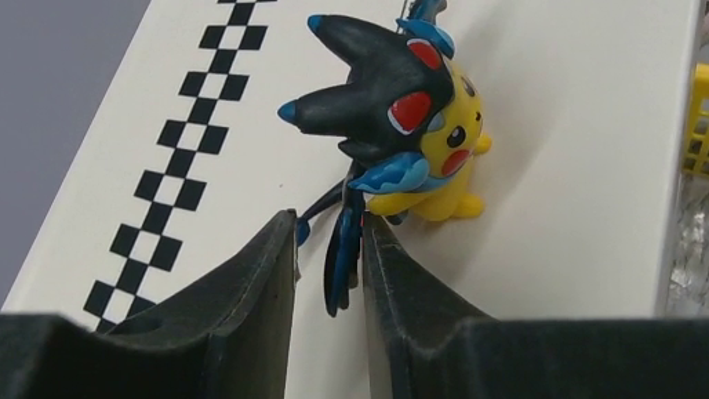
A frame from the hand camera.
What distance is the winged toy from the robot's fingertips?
~1.9 in
